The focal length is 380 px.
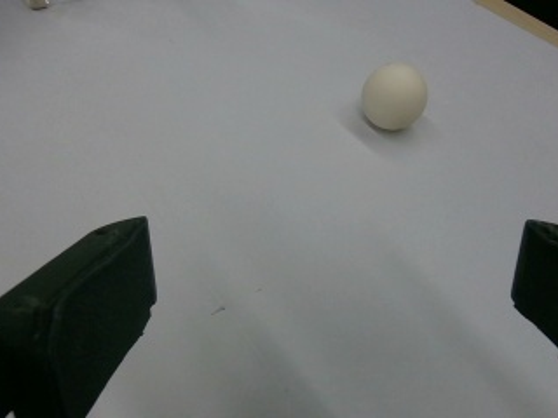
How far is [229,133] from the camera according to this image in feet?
0.728

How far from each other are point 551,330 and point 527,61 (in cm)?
31.4

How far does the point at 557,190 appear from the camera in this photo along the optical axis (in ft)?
0.723

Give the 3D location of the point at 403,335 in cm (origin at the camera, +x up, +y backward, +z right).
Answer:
(-5.4, -15.9, 5.4)

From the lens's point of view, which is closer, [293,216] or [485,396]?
[485,396]

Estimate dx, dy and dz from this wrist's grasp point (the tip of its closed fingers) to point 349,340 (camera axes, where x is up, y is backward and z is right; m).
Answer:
(-0.048, -0.045, 0.014)

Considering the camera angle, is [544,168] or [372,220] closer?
[372,220]

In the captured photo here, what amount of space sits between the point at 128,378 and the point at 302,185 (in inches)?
4.68

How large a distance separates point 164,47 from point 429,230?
21.3cm

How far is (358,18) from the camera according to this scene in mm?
322

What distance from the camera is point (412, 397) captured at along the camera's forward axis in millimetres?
145

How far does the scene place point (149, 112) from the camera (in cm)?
22.6

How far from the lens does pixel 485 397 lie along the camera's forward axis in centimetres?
14.7

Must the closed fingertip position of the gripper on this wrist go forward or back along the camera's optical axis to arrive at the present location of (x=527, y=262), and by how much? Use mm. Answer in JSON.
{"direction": "back", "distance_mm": 29}

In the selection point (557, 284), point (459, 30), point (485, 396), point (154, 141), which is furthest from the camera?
point (459, 30)

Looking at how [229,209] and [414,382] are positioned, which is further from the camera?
[229,209]

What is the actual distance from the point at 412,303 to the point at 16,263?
171 millimetres

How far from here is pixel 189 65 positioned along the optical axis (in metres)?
0.258

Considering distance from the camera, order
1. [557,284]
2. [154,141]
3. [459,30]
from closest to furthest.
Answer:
[557,284]
[154,141]
[459,30]

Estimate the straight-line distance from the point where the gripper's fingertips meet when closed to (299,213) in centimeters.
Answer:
8.1

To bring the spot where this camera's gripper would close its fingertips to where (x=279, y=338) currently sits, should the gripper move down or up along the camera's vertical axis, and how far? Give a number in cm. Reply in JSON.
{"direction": "down", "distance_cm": 4.6}

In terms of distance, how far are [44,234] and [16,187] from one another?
3.3 cm

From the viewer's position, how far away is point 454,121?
0.822ft

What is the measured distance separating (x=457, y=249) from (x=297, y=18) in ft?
0.753

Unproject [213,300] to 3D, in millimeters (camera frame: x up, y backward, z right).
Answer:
(-39, -162, -27)

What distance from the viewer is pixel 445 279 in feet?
0.583

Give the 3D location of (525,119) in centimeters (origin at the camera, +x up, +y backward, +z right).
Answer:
(6.4, -25.9, 17.7)
